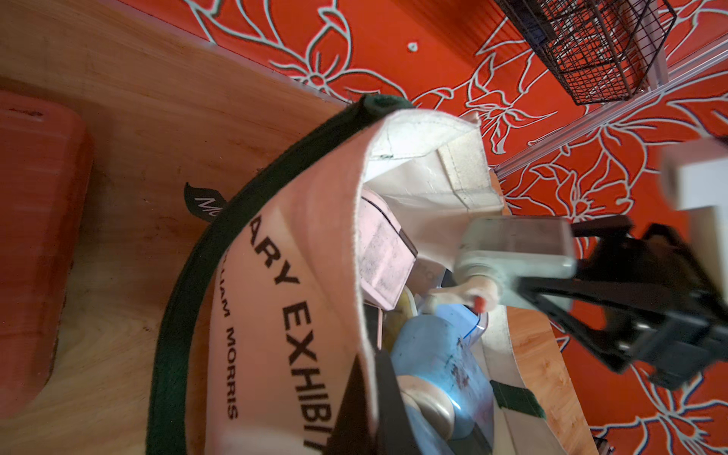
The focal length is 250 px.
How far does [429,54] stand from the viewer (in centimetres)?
44.3

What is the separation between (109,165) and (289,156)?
0.225m

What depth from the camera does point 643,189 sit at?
1.977 ft

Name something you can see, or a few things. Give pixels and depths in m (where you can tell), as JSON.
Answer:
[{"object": "grey-white sharpener", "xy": [512, 243], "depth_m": 0.205}, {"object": "dark green strap", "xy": [184, 315]}]

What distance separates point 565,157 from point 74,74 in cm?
97.7

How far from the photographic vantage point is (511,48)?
461mm

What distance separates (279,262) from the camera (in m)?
0.103

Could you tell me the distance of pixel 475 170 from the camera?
20.2cm

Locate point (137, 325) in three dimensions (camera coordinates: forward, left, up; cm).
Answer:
(20.5, 18.7, -8.0)

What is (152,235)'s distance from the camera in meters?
0.232

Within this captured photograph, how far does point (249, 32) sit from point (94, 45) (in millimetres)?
171

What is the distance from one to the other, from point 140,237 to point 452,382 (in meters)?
0.284

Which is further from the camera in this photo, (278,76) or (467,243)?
(278,76)

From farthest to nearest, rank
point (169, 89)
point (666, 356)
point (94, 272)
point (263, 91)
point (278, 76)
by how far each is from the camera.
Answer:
1. point (278, 76)
2. point (263, 91)
3. point (169, 89)
4. point (94, 272)
5. point (666, 356)

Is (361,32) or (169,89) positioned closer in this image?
(169,89)

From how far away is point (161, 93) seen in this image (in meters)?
0.281

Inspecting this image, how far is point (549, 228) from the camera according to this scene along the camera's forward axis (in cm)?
20.3

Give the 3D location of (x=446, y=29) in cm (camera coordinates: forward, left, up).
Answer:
(40.8, -12.5, 28.7)
